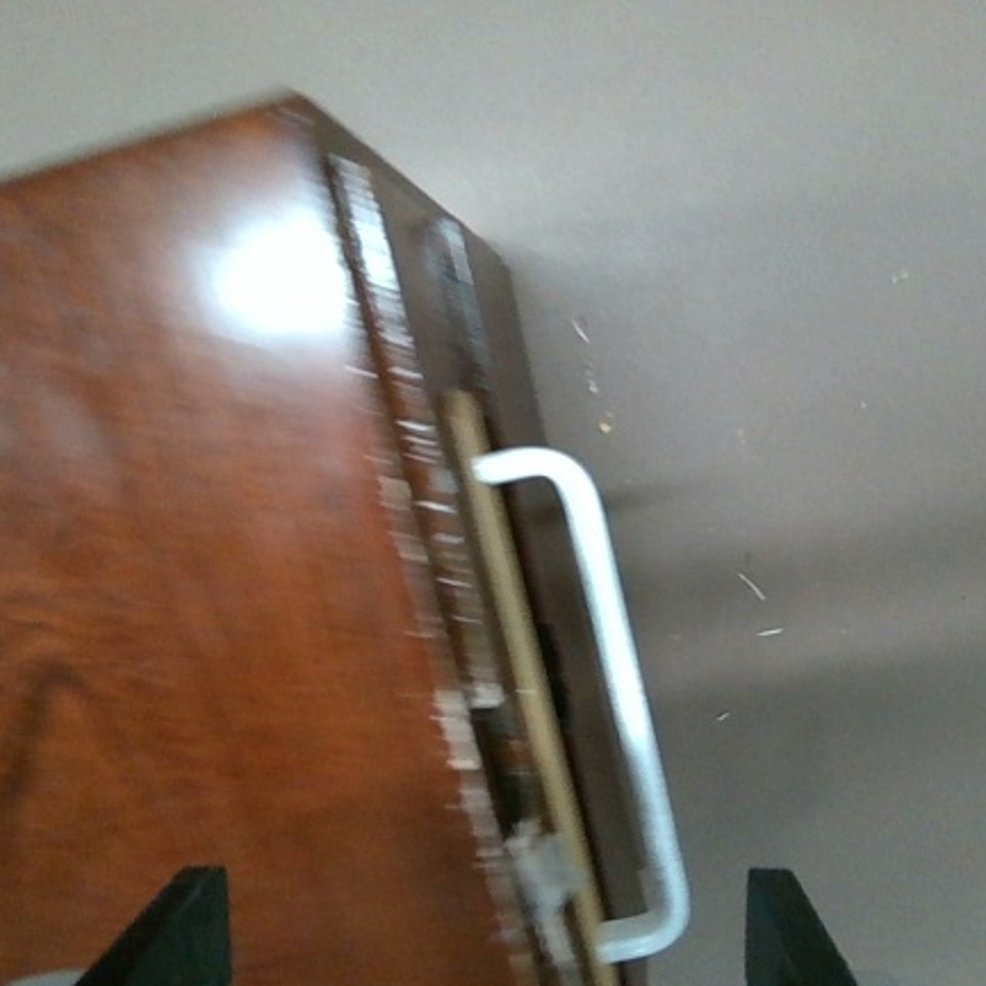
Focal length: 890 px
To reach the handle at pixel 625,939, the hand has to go right.
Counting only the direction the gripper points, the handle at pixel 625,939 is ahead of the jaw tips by 10.5 cm.
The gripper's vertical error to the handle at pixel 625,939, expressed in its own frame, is 6.7 cm down.
